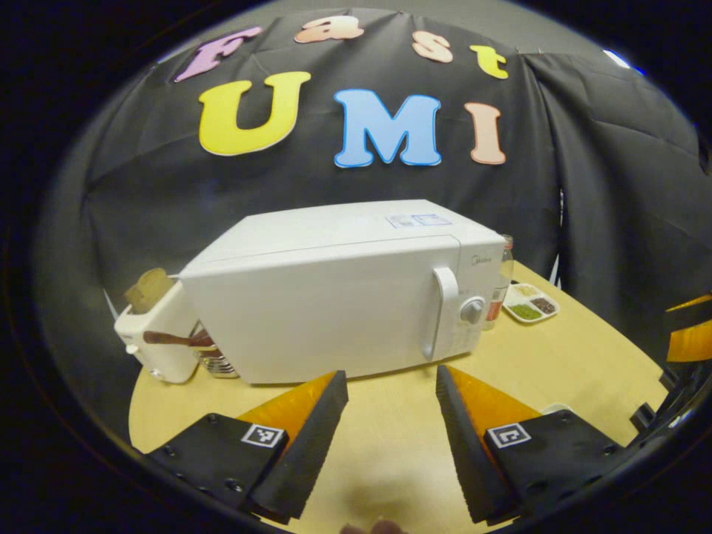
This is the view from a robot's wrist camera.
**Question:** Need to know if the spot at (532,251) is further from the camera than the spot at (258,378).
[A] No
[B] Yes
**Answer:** B

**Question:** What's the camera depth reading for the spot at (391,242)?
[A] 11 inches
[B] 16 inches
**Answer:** A

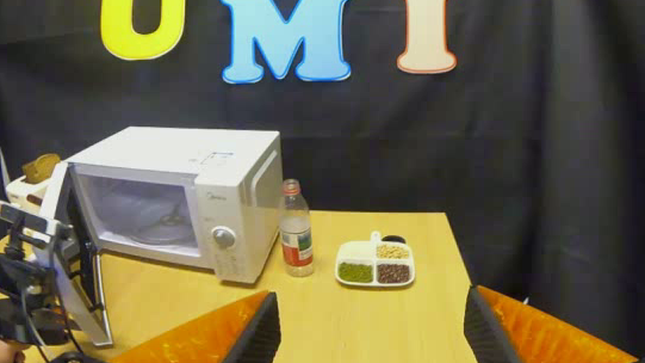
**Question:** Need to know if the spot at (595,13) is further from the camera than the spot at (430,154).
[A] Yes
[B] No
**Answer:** B

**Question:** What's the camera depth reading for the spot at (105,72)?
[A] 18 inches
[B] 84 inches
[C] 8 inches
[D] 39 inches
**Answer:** D

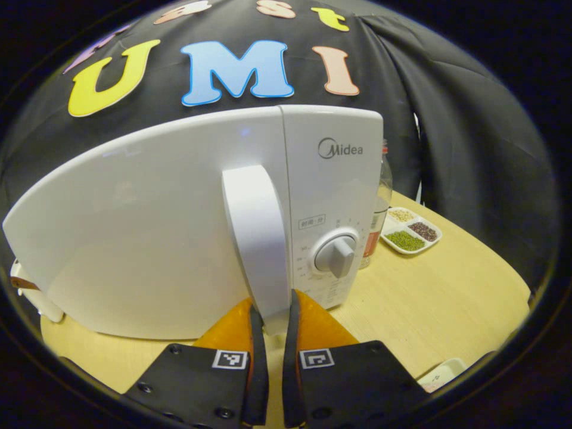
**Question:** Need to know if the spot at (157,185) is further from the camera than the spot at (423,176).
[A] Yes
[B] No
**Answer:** B

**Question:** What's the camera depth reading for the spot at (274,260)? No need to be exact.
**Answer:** 3 inches

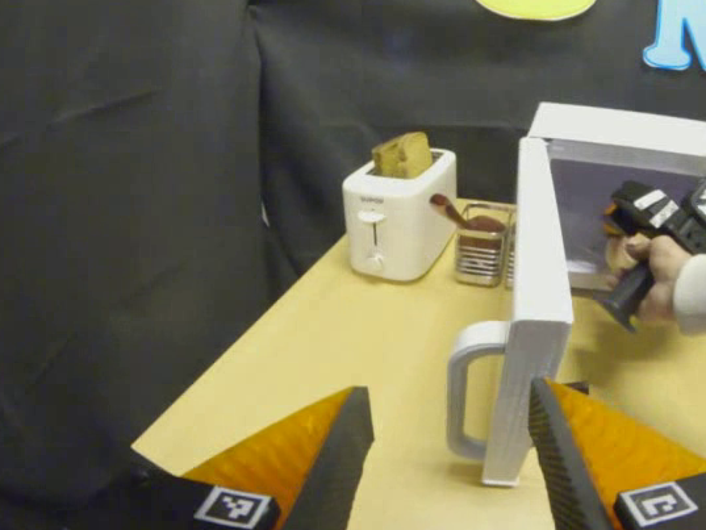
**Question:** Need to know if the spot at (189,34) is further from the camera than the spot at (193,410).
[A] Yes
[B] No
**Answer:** A

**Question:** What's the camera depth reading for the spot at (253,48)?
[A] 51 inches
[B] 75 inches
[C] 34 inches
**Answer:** C

